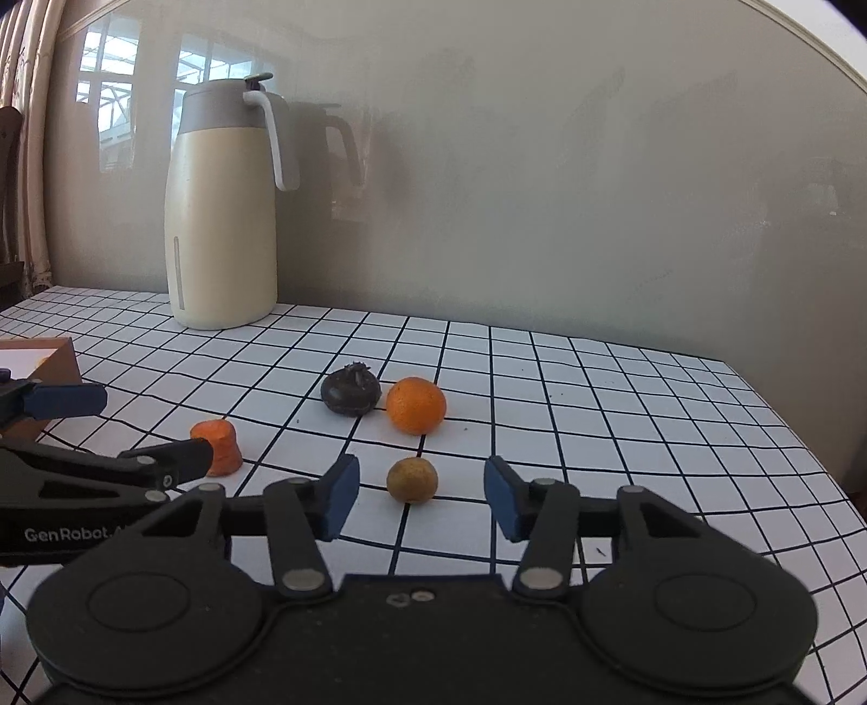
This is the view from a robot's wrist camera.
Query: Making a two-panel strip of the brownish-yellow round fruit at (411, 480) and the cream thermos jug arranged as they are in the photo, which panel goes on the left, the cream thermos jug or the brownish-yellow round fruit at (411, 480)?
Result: The cream thermos jug.
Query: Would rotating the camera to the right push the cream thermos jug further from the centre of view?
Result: Yes.
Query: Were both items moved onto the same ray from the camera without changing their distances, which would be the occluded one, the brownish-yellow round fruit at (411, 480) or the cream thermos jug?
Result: The cream thermos jug.
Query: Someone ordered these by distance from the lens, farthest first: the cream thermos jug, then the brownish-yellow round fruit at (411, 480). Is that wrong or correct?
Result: Correct.
